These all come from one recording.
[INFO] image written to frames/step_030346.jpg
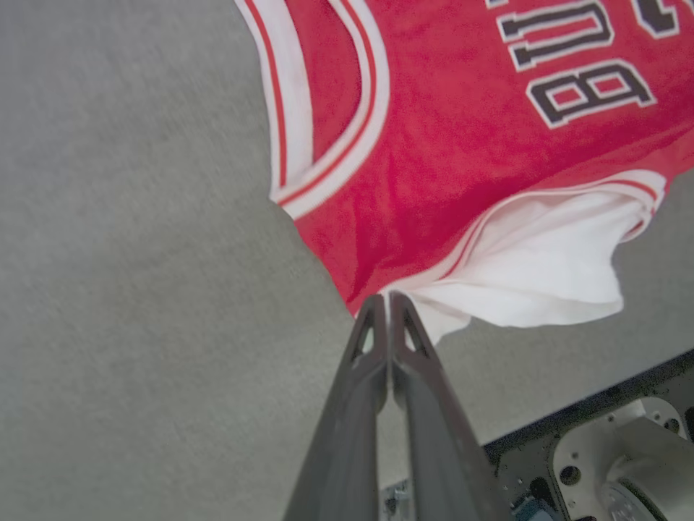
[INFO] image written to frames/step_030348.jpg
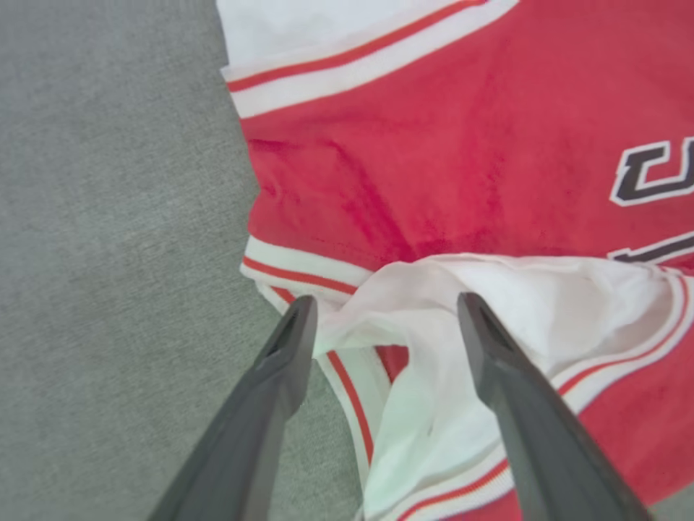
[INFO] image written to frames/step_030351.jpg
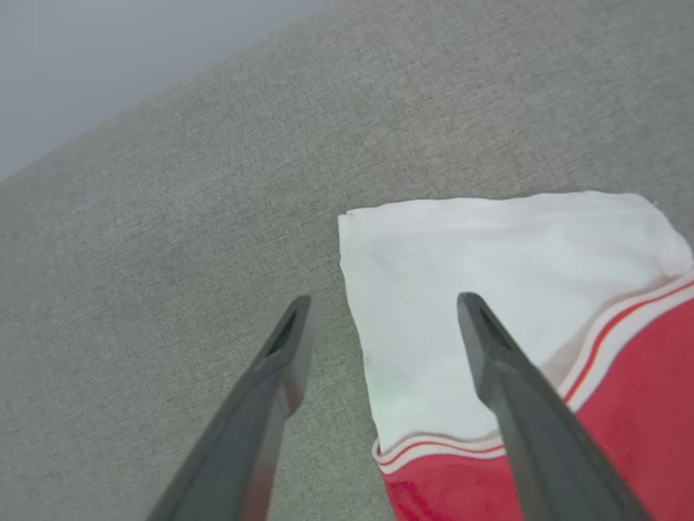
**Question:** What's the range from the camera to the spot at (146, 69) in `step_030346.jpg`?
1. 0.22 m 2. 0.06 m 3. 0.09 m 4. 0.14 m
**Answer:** 1

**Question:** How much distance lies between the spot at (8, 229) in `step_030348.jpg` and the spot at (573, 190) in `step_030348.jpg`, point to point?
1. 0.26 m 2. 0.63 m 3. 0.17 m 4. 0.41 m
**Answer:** 1

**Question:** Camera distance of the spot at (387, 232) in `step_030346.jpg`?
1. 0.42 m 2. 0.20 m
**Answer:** 2

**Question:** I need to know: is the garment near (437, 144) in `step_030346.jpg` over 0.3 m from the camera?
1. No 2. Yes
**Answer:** 1

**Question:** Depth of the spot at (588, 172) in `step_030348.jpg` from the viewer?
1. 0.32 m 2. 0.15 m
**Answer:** 2

